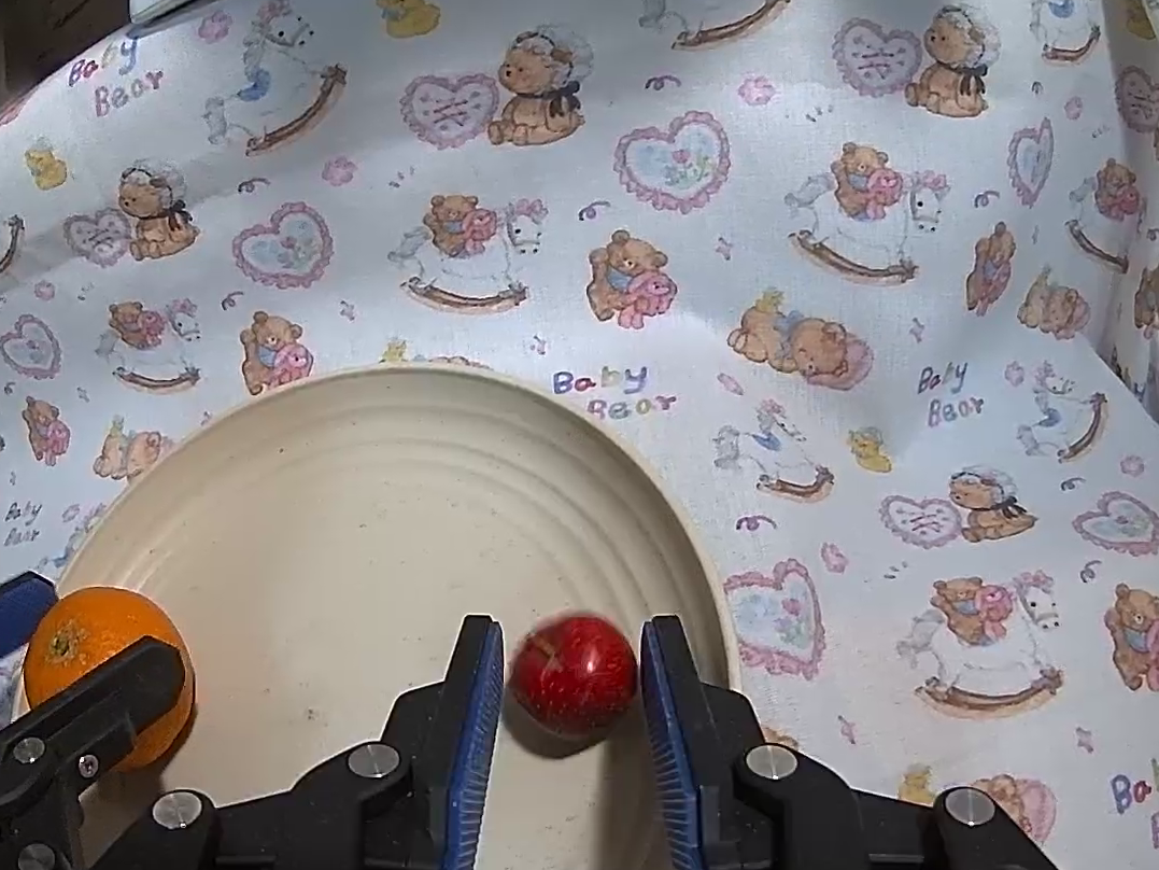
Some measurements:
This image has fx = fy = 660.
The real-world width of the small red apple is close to 2.5 cm.
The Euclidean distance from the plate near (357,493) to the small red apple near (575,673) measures 9.4 cm.
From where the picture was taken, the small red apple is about 12.2 cm away.
